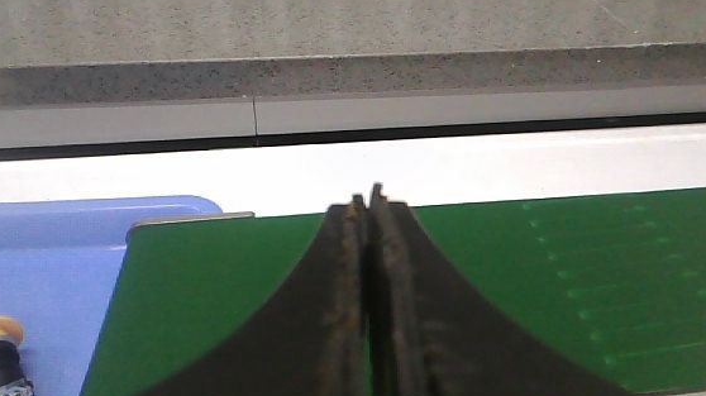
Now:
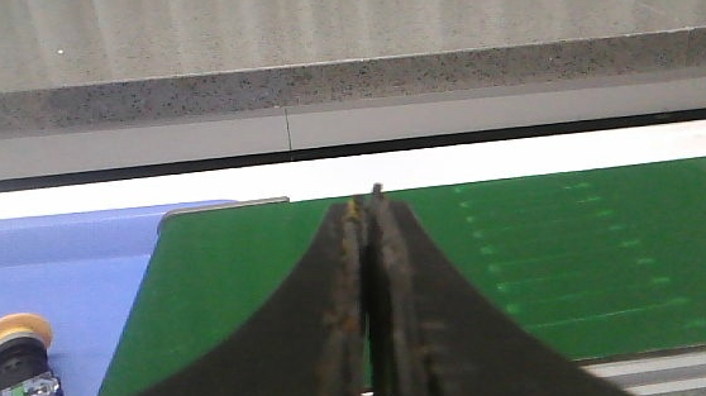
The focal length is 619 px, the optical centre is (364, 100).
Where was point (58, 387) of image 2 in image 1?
[32, 395]
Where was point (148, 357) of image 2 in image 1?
[119, 386]
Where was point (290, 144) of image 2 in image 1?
[256, 129]
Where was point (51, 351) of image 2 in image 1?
[22, 345]
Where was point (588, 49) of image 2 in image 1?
[549, 59]
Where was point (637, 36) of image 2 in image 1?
[596, 48]
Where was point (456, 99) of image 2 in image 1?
[419, 96]
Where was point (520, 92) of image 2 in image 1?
[481, 93]
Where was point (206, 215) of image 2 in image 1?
[174, 230]
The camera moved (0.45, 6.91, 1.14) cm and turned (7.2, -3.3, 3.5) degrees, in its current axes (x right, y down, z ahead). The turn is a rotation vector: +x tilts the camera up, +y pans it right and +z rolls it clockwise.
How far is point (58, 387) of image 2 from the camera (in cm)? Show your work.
In image 1: (32, 395)
Lens distortion: small
Corrected for the turn = (32, 395) rotated by (-7.2, 3.3, -3.5) degrees = (76, 507)
Disparity in y = 507 − 387 = 120 px
Pixels from centre = 507 − 100 = 407 px
Depth = (focal length × move down − pixels from centre × move ahead) ÷ disparity = (619 × 6.91 − 407 × 1.14) ÷ 120 = (4277.29 − 463.98) ÷ 120 = 3813.31 ÷ 120 = 31.8 cm
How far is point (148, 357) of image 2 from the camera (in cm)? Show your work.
In image 1: (119, 386)
Lens distortion: small
Corrected for the turn = (119, 386) rotated by (-7.2, 3.3, -3.5) degrees = (165, 494)
Disparity in y = 494 − 357 = 137 px
Pixels from centre = 494 − 100 = 394 px
Depth = (focal length × move down − pixels from centre × move ahead) ÷ disparity = (619 × 6.91 − 394 × 1.14) ÷ 137 = (4277.29 − 449.16) ÷ 137 = 3828.13 ÷ 137 = 27.9 cm
